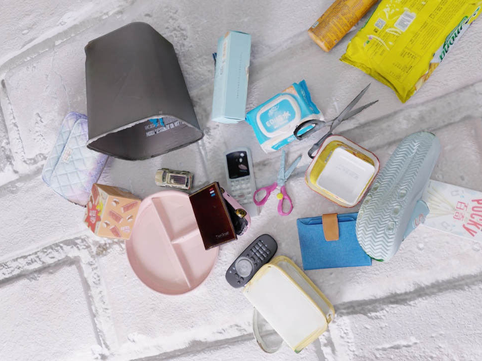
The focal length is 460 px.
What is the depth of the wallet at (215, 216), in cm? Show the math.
Opposite edges: (202, 187), (221, 244)
Physical size parallel to the image plane ≈ 12.1 cm
Apparent size = √((221 - 202)² + (244 - 187)²) = 60 px
Depth = focal length × physical size / apparent size = 460 × 12.1 / 60 = 92.8 cm
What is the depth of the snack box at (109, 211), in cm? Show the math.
Opposite edges: (118, 187), (104, 237)
Physical size parallel to the image plane ≈ 11.4 cm
Apparent size = √((118 - 104)² + (237 - 187)²) = 52 px
Depth = focal length × physical size / apparent size = 460 × 11.4 / 52 = 100.8 cm
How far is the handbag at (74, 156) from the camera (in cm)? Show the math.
Opposite edges: (86, 116), (55, 192)
Physical size parallel to the image plane ≈ 19.0 cm
Apparent size = √((86 - 55)² + (192 - 116)²) = 82 px
Depth = focal length × physical size / apparent size = 460 × 19.0 / 82 = 106.6 cm
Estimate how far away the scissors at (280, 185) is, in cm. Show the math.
Opposite edges: (299, 155), (281, 215)
Physical size parallel to the image plane ≈ 12.7 cm
Apparent size = √((299 - 281)² + (215 - 155)²) = 63 px
Depth = focal length × physical size / apparent size = 460 × 12.7 / 63 = 92.7 cm
